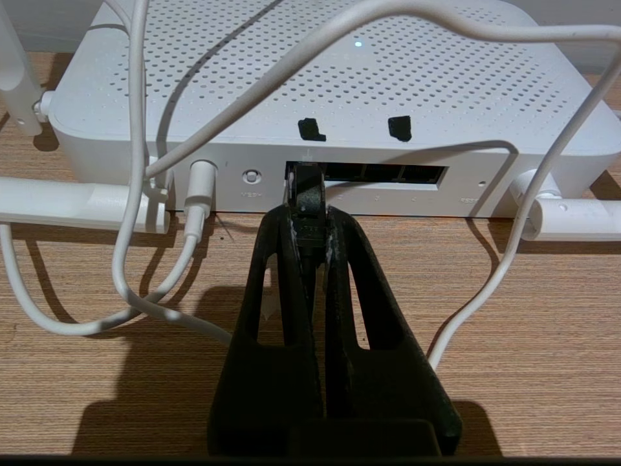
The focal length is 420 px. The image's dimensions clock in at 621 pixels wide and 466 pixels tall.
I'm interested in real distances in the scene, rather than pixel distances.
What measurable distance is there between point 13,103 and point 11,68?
0.015 m

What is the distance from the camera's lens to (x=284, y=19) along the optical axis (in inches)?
7.83

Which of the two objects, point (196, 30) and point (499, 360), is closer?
point (499, 360)

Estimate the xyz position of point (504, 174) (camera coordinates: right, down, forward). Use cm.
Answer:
(7.4, -2.2, 16.7)

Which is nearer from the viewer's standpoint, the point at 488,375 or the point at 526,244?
the point at 488,375

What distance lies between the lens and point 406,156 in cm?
15.6

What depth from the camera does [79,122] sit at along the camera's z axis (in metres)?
0.143

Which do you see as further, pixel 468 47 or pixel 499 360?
pixel 468 47

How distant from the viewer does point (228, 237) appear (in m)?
0.167

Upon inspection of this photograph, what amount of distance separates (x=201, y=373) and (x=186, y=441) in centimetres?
2.1

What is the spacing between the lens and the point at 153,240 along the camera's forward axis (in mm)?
161

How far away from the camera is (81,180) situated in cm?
15.7

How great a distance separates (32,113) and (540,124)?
0.203 m

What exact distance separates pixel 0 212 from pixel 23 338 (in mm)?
42

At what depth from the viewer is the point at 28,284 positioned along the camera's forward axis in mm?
143

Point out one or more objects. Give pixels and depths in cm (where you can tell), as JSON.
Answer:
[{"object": "ethernet cable", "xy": [307, 195]}, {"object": "router", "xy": [349, 84], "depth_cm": 17.1}]

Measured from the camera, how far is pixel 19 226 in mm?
157

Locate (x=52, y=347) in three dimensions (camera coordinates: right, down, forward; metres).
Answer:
(-0.085, 0.038, 0.129)
